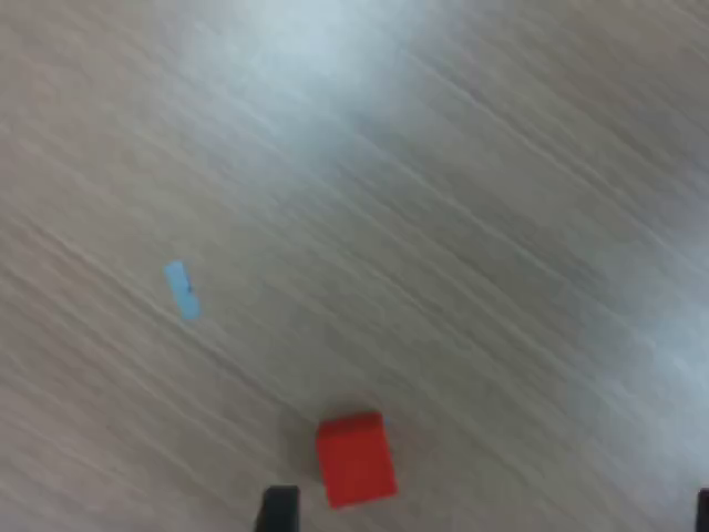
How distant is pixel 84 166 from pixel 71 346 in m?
0.07

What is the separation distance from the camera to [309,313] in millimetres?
269

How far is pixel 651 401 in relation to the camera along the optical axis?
27.1 cm

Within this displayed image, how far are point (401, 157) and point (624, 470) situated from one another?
0.15 metres

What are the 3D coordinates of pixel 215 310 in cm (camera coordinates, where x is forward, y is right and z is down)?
(26.9, -5.5, 1.7)

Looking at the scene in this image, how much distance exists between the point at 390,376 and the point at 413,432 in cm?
2.4

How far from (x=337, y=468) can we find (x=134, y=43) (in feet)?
0.59

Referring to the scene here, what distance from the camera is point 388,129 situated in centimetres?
26.9

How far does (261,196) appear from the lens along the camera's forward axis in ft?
0.88

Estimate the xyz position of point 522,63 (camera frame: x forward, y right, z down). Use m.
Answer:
(0.269, 0.066, -0.081)

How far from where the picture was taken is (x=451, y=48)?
26.8cm

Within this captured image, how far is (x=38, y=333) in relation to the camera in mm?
268

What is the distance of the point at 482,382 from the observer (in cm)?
27.0

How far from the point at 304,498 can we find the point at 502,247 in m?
0.13

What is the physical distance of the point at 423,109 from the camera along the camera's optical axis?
269 millimetres

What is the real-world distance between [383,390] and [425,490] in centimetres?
4.3

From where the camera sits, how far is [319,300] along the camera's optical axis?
269 mm

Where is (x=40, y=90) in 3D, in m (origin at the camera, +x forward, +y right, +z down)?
(0.268, -0.122, -0.070)
